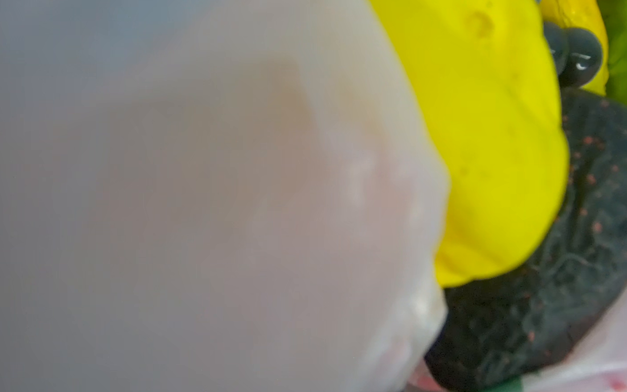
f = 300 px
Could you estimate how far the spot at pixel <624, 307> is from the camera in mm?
69

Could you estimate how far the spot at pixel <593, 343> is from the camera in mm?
68

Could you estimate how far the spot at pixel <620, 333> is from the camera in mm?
67

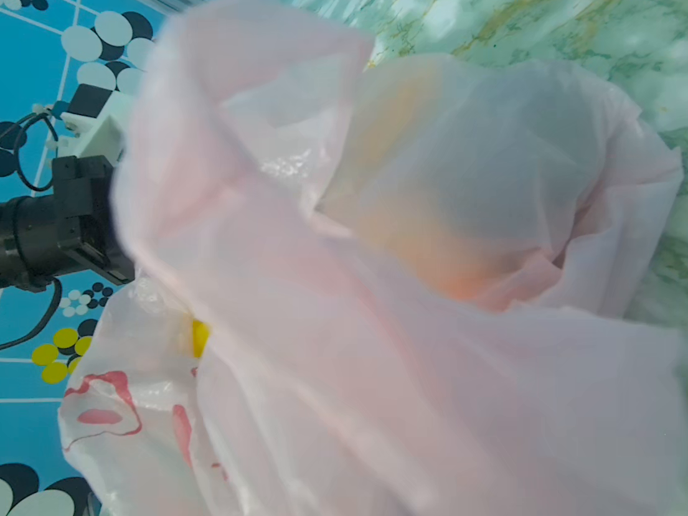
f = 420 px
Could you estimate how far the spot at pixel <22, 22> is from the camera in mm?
616

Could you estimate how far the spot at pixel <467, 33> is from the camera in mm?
227

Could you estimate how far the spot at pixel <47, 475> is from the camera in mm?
704

